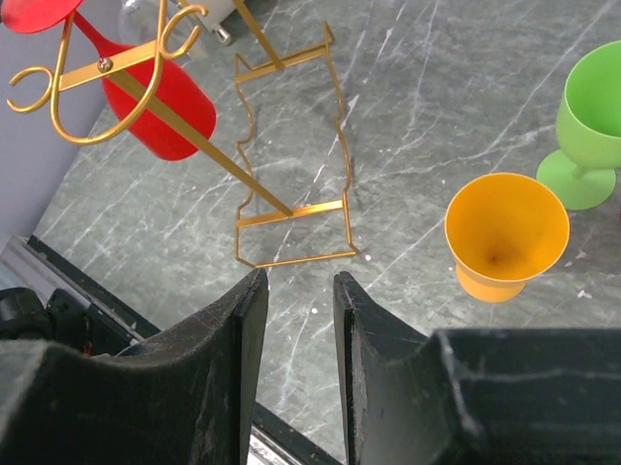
[request] What's the camera depth reading for the spot at pixel [252, 116]? (in centimeters) No need to be exact. Answer in a sentence.
[reply] From the lens, the spot at pixel [252, 116] is about 61 centimeters away.
[request] What's the camera depth reading for the spot at pixel [137, 58]? (in centimeters) No need to be exact. Answer in a sentence.
[reply] From the lens, the spot at pixel [137, 58] is about 23 centimeters away.
[request] What's the camera depth reading for the spot at pixel [11, 35]? (in centimeters) No need to be exact. Answer in a sentence.
[reply] From the lens, the spot at pixel [11, 35] is about 64 centimeters away.
[request] What's the camera depth reading for the spot at pixel [279, 420]? (in centimeters) No need to be exact. Answer in a sentence.
[reply] From the lens, the spot at pixel [279, 420] is about 47 centimeters away.
[request] What's the camera depth reading for the spot at pixel [465, 122]? (in centimeters) No need to be exact. Answer in a sentence.
[reply] From the lens, the spot at pixel [465, 122] is about 48 centimeters away.
[request] What's the camera depth reading for the spot at pixel [217, 86]? (in centimeters) No need to be exact. Answer in a sentence.
[reply] From the lens, the spot at pixel [217, 86] is about 66 centimeters away.
[request] I'd like the distance from the camera to the spot at pixel [68, 112]. (in centimeters) No need to be exact. Answer in a sentence.
[reply] Relative to the camera, the spot at pixel [68, 112] sits at a depth of 75 centimeters.
